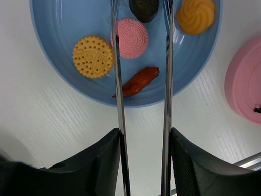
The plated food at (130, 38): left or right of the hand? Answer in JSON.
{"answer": "left"}

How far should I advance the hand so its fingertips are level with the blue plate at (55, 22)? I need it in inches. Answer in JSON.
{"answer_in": 4.6}

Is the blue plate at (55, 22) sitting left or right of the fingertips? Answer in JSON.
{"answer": "left"}

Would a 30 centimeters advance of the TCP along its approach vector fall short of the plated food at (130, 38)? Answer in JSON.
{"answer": false}

